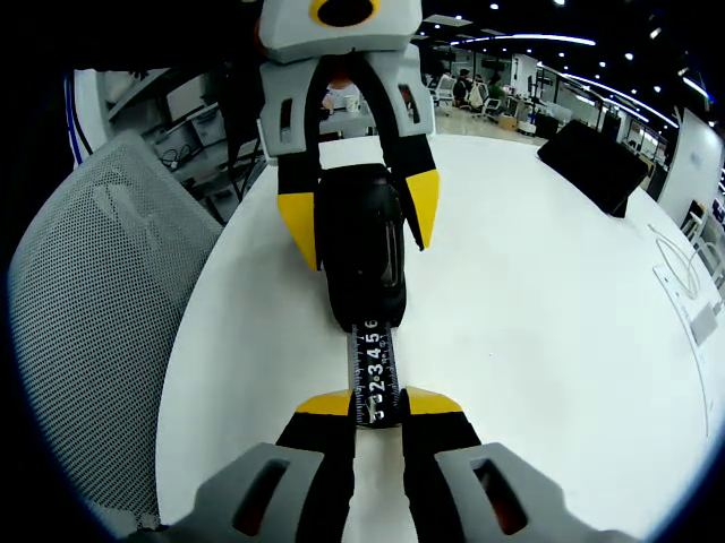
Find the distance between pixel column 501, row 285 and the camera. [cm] 16.7 centimeters.
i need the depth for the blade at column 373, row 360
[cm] 12.7 centimeters.
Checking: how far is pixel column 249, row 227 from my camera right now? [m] 0.243 meters.
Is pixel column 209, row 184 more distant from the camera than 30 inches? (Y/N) Y.
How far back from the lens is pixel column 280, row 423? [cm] 11.2 centimeters.
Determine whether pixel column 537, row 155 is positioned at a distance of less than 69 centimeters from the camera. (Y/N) Y.
